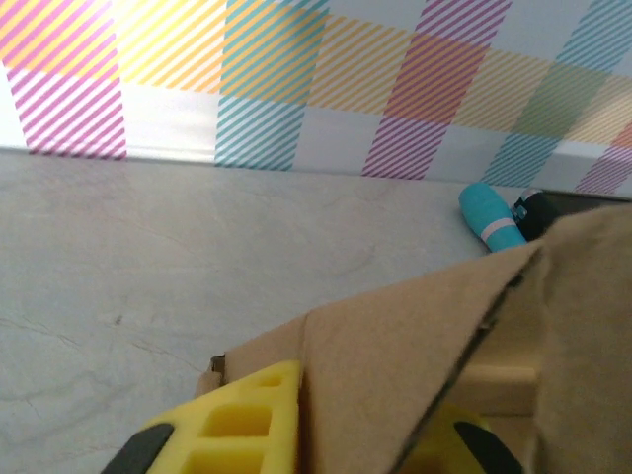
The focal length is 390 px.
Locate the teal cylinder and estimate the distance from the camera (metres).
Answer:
(491, 220), 0.411 metres

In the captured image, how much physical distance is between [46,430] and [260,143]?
30.6 cm

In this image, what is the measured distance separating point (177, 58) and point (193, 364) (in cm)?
26.1

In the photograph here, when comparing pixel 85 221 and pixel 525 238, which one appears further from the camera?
pixel 525 238

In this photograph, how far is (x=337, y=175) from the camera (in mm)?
461

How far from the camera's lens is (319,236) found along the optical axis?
378 mm

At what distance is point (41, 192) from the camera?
0.34m

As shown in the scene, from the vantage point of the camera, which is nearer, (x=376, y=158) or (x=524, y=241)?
(x=524, y=241)

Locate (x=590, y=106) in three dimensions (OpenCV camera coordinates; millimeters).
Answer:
(345, -163, 473)

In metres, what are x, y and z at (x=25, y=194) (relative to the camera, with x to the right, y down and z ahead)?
(-0.244, -0.038, 0.329)

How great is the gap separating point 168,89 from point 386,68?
213mm

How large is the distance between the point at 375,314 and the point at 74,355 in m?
0.24

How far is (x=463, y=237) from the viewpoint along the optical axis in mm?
432

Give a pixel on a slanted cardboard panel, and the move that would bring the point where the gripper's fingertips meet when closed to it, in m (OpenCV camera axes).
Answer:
(395, 356), offset (0.013, -0.016, -0.031)

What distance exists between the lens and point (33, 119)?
0.35 m

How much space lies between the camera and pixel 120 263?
0.993 ft

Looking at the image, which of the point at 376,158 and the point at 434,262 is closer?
the point at 434,262

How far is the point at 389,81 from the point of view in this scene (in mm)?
398

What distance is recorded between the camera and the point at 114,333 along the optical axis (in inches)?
10.30
